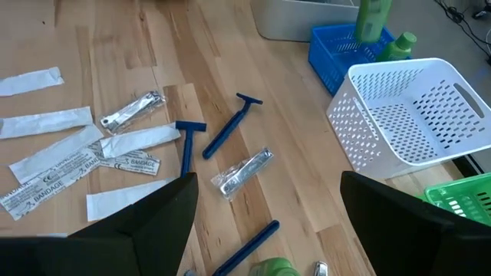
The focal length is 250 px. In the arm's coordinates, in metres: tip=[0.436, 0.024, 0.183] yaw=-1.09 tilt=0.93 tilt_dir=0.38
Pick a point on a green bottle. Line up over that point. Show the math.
Green bottle: pixel (396, 52)
Where the gripper would land: (236, 249)
Offset right in the image: about 0.230 m
Offset up in the image: about 0.272 m
Image right, in the arm's axes = (cos(yaw), sin(yaw)) = (cos(-1.09), sin(-1.09)) = (0.462, -0.887)
Image up, in the arm's axes = (-sin(yaw), cos(yaw)) = (0.887, 0.462)
Move = offset right * image right + offset up * image up = 0.230 * (0.462, -0.887) + 0.272 * (0.887, 0.462) = (0.348, -0.078) m
Target = tip + move = (0.436, 0.024) + (0.348, -0.078) = (0.784, -0.054) m
Length of the move = sqrt(0.348^2 + (-0.078)^2) = 0.357 m
Lined up already (within 0.02 m)? 0.357 >= 0.02, so no
